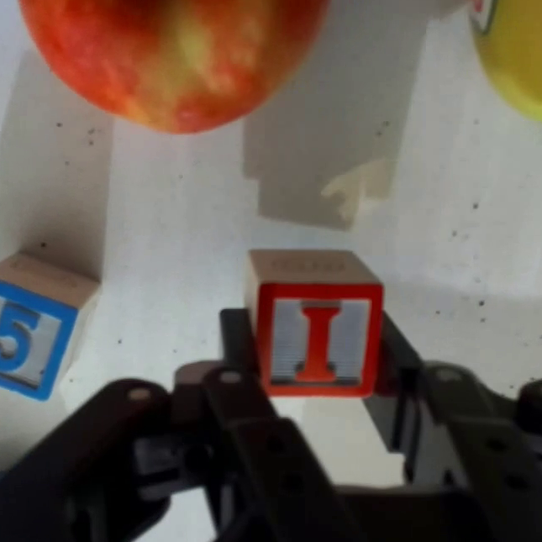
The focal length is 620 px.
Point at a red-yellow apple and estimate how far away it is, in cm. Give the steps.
Location: (174, 55)
Endpoints: (46, 59), (301, 59)
Size in pixels = 301 - 46 = 255 px
Real size ≈ 5.5 cm
Distance = focal length × real size / size in pixels = 620 × 5.5 / 255 = 13.4 cm
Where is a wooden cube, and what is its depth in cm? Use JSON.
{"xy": [313, 298], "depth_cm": 14.5}
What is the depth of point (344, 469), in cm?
20.6
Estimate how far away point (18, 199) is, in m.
0.191
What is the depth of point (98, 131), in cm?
18.4
